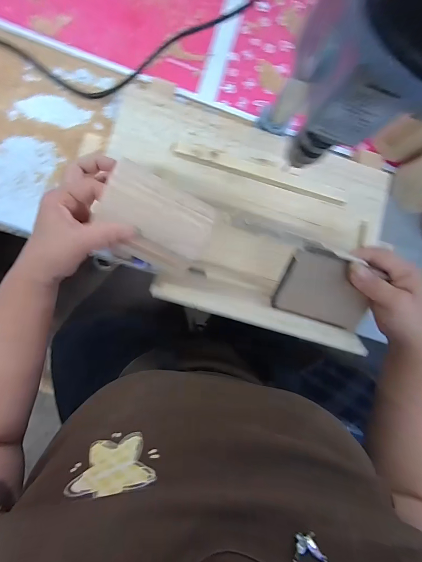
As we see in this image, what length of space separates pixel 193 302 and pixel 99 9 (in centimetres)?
46.2

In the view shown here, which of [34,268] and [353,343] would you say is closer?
[34,268]

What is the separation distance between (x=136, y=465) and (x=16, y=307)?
170 mm

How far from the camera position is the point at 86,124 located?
0.400m

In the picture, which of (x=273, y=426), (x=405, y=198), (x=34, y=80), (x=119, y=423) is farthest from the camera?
(x=405, y=198)

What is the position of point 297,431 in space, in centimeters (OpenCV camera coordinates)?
(6.2, 11.3, 22.7)

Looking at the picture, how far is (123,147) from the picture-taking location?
375 millimetres

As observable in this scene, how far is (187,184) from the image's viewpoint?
0.390 metres

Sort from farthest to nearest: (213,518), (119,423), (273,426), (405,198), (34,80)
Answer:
(405,198)
(34,80)
(273,426)
(119,423)
(213,518)

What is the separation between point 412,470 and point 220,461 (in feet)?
0.783

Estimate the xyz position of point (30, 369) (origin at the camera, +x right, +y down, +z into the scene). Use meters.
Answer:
(-0.175, 0.086, 0.269)

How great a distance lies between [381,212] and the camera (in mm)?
444

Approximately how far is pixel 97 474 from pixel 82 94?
1.490 ft

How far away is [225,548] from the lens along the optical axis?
5.52 inches

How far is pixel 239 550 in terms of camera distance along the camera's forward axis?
141mm

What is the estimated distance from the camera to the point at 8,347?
0.819 feet

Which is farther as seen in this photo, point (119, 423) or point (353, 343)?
point (353, 343)

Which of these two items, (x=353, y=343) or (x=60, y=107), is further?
(x=60, y=107)

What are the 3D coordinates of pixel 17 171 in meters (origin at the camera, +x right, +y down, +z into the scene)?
(-0.256, -0.142, 0.366)

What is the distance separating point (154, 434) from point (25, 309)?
0.159 meters

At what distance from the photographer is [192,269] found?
1.131ft

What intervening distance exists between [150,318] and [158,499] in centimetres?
34.3

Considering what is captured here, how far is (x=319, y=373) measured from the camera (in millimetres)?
893
